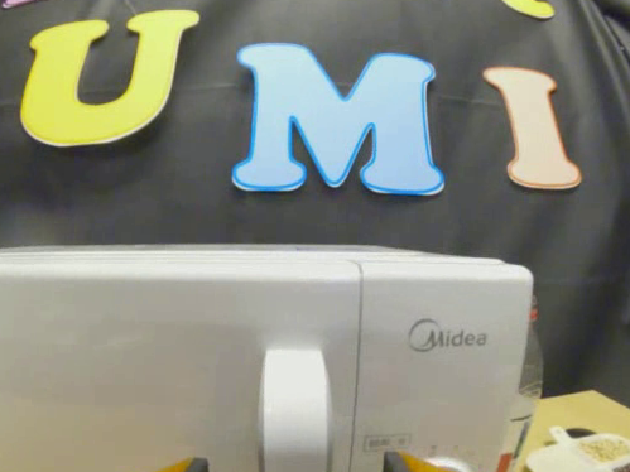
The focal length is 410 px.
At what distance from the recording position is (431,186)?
0.679 metres

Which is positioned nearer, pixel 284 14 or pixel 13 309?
pixel 13 309

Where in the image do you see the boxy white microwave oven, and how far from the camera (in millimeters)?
[95, 400], 136 millimeters

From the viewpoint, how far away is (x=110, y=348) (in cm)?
13.8

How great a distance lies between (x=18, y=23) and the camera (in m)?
0.602

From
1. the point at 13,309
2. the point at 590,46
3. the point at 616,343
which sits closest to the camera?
the point at 13,309

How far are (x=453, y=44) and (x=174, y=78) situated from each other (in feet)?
1.875

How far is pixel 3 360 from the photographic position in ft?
0.433

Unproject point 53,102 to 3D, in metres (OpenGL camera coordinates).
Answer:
(-0.469, 0.295, -0.592)

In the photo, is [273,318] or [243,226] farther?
[243,226]

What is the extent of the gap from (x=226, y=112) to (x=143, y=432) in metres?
0.616

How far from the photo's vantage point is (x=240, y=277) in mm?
149

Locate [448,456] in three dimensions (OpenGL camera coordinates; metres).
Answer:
(0.065, -0.114, -0.155)

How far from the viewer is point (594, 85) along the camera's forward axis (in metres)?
0.760

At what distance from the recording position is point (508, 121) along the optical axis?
0.716 metres

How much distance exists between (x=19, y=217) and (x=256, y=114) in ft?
1.488

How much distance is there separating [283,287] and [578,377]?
775 mm

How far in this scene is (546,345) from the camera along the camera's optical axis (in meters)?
0.632
